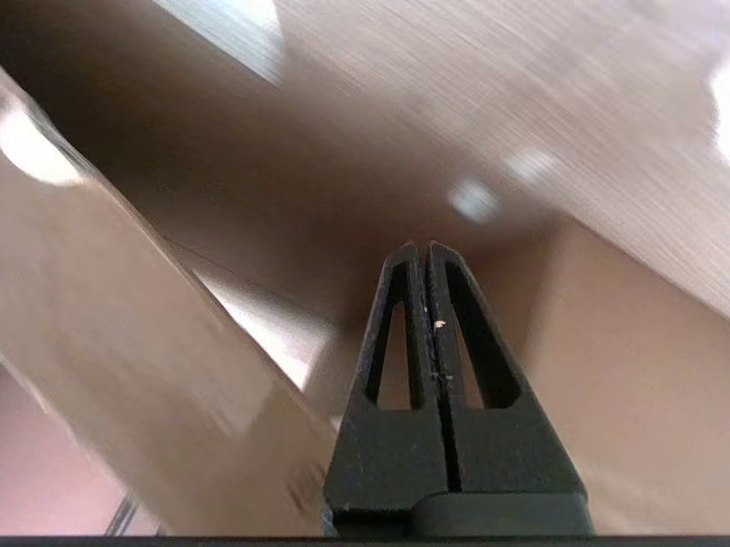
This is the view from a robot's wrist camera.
Q: How much farther from the viewer is the point at x=46, y=516 than the point at x=401, y=68 in centimetres? Digits only.
A: 102.2
Q: How far back from the lens is the point at x=557, y=216 in centimetres? Digits only.
A: 17.8
Q: Between the point at x=593, y=101 and the point at x=46, y=516, how far is it in centimetres? Digits only.
A: 146.0
Q: How far are the point at x=401, y=68 and the point at x=557, y=216 from each other in centimetres? Digits only.
A: 7.8
Q: Camera-to-point at x=298, y=122 range in centimetres? Digits only.
A: 18.9
